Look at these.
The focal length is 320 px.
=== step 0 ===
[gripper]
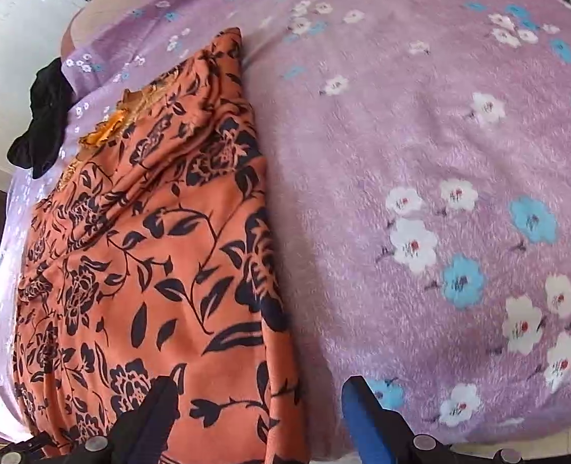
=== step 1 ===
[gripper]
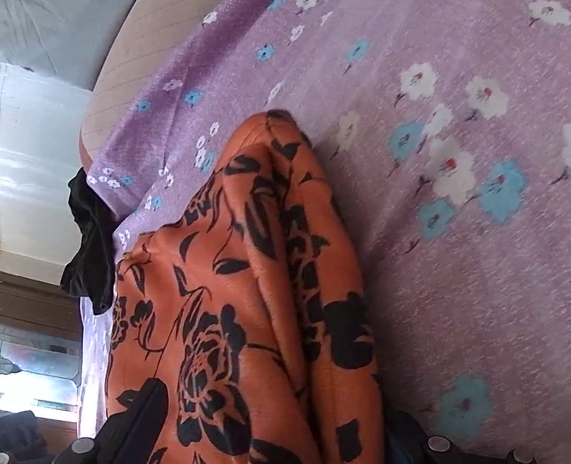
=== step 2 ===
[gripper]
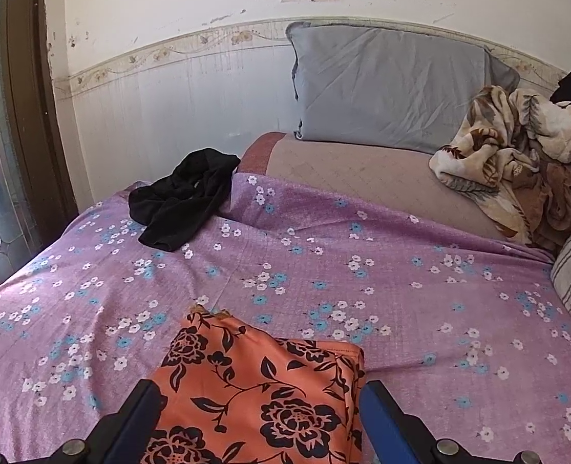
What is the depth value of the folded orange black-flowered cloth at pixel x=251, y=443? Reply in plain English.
The camera is separated from the folded orange black-flowered cloth at pixel x=251, y=443 by 234 mm.
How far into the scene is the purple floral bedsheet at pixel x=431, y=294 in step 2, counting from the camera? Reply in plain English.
The distance from the camera to the purple floral bedsheet at pixel x=431, y=294 in step 2 comes out to 530 mm.
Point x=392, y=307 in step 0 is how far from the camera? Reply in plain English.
The estimated depth of point x=392, y=307 in step 0 from the camera is 141 mm.
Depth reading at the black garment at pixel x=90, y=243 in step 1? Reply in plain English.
The distance from the camera to the black garment at pixel x=90, y=243 in step 1 comes out to 594 mm.
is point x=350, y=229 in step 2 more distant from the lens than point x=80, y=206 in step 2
No.
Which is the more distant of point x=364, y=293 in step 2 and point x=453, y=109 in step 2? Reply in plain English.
Looking at point x=364, y=293 in step 2 and point x=453, y=109 in step 2, the one further back is point x=453, y=109 in step 2.
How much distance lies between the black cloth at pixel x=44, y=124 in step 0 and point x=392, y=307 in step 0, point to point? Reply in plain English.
The Euclidean distance from the black cloth at pixel x=44, y=124 in step 0 to point x=392, y=307 in step 0 measures 860 mm.
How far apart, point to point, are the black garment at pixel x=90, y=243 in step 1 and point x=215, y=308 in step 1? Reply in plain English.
The straight-line distance between the black garment at pixel x=90, y=243 in step 1 and point x=215, y=308 in step 1 is 601 mm.
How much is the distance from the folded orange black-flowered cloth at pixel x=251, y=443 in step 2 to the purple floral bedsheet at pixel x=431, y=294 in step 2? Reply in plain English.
In the real scene, the folded orange black-flowered cloth at pixel x=251, y=443 in step 2 and the purple floral bedsheet at pixel x=431, y=294 in step 2 are separated by 429 mm, point to point.
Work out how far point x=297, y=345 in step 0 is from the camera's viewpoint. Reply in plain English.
The depth of point x=297, y=345 in step 0 is 155 mm.
